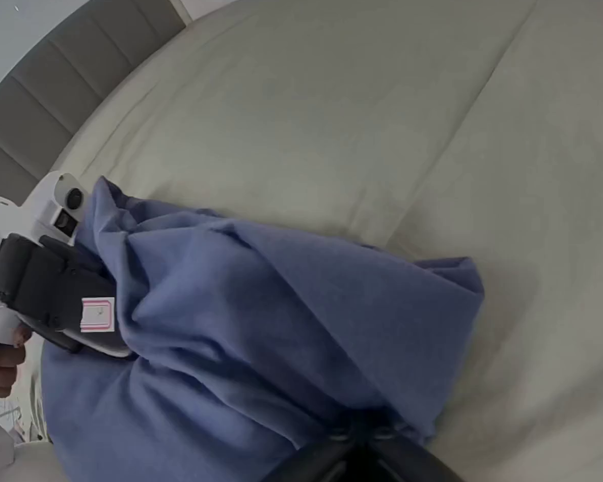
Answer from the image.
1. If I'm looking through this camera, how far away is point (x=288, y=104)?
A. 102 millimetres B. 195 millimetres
B
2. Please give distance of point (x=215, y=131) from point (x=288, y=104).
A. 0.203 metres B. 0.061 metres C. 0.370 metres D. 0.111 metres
B
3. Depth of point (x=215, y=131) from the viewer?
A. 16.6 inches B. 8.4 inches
B
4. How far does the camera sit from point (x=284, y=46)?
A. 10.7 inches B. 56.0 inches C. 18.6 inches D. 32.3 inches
A
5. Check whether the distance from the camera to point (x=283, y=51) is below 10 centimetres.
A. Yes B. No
B
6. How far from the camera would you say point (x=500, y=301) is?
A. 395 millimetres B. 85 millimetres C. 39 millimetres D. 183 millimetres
B
